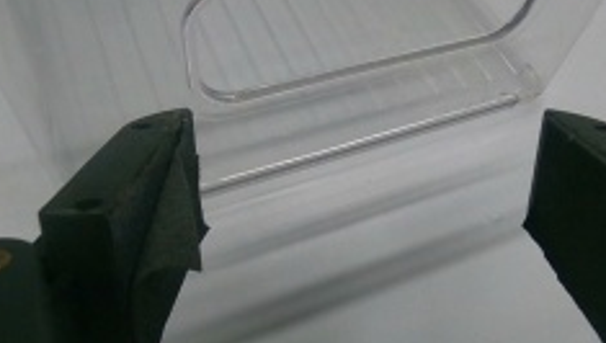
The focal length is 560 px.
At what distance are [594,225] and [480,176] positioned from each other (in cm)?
8.1

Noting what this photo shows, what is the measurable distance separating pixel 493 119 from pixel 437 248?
0.175 ft

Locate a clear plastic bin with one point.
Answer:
[52, 70]

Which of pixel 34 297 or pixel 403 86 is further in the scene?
pixel 403 86

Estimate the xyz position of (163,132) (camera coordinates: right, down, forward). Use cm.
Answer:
(-2.3, -0.6, 9.7)

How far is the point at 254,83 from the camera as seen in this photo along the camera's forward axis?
18.0 cm

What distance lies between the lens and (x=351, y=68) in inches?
7.29

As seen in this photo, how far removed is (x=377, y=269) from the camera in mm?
150

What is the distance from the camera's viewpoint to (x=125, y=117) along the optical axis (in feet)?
0.40

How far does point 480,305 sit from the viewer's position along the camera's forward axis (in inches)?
5.77

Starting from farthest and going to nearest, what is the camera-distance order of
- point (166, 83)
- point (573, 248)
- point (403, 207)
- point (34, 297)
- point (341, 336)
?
point (403, 207) > point (341, 336) > point (166, 83) > point (573, 248) > point (34, 297)

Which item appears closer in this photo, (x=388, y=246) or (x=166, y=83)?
(x=166, y=83)

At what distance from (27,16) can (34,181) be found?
2.94 inches

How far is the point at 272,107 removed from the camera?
0.577 feet

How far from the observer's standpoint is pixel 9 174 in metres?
0.16

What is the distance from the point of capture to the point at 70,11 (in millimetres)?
94

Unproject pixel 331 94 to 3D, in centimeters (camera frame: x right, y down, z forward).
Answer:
(0.9, -2.5, 18.1)

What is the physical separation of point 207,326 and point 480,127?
105mm
